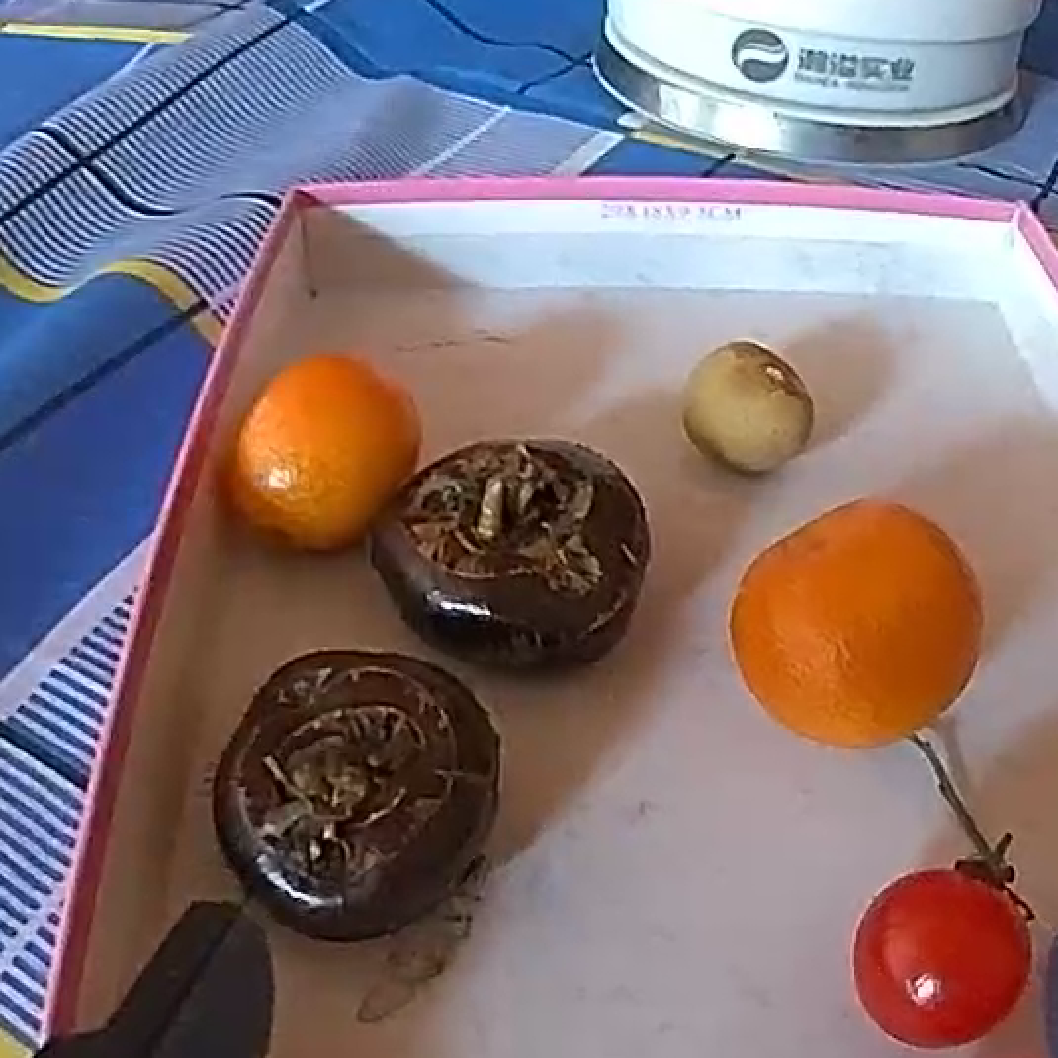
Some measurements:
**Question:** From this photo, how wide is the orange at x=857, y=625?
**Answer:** 3.9 centimeters

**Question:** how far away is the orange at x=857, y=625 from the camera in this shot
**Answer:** 18.3 centimeters

